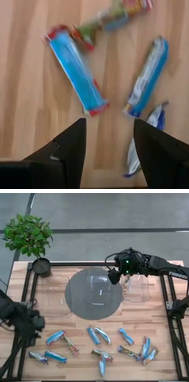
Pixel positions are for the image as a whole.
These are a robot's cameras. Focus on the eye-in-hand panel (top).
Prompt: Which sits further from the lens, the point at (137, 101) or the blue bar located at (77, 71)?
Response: The point at (137, 101)

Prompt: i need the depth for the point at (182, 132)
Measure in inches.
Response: Around 11.6 inches

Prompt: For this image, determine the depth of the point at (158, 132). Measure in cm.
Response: Around 8.5 centimetres

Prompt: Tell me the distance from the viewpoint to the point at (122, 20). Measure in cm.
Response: Around 25.2 centimetres

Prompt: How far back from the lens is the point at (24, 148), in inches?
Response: Around 9.2 inches

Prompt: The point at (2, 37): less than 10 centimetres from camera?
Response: No

